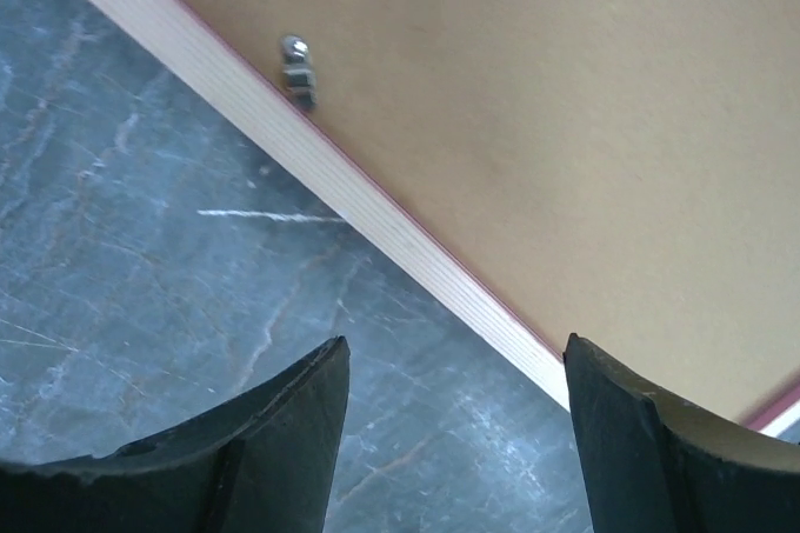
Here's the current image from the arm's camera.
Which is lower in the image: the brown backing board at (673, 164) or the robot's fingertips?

the robot's fingertips

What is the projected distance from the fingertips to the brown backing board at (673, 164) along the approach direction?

9.0 cm

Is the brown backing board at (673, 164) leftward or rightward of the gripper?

right

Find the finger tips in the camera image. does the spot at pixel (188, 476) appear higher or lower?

lower

